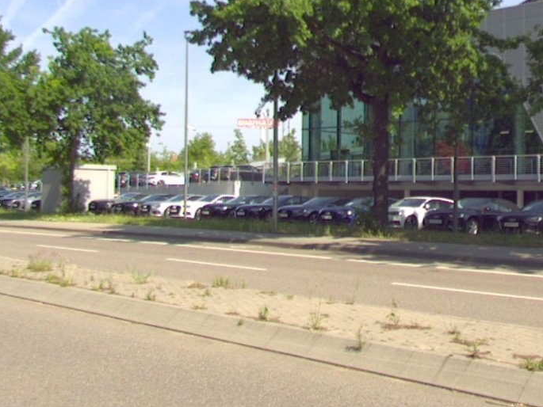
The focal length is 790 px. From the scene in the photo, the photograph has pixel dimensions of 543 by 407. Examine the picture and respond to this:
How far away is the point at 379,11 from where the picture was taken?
20.0m

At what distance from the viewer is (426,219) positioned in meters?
26.1

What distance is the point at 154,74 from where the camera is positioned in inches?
1538

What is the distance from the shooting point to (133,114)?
128ft

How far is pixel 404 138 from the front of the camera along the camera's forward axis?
24394mm

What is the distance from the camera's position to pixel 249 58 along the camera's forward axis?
23.9 metres

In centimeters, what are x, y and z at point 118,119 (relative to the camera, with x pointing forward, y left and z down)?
(4090, 745, -412)

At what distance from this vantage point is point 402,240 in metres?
22.3

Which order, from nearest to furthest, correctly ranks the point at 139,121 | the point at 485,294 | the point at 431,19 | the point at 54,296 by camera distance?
the point at 54,296 < the point at 485,294 < the point at 431,19 < the point at 139,121

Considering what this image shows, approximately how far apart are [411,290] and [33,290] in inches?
194

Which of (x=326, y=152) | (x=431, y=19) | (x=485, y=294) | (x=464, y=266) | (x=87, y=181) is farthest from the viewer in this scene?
(x=326, y=152)

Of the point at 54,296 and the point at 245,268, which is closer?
the point at 54,296

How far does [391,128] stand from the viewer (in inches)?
853

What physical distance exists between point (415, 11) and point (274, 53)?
4421 millimetres

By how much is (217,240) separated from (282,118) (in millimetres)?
5161

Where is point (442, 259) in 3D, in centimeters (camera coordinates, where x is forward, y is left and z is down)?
(1786, -395, 126)

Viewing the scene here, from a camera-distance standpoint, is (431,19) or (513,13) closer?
(431,19)

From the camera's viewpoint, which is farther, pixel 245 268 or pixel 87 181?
pixel 87 181

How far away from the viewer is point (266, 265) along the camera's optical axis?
647 inches

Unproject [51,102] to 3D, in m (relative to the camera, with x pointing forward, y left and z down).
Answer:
(36.35, 9.44, -4.36)

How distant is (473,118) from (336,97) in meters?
4.38

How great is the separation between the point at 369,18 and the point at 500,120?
5556 mm

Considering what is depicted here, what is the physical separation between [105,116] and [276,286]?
26.9m
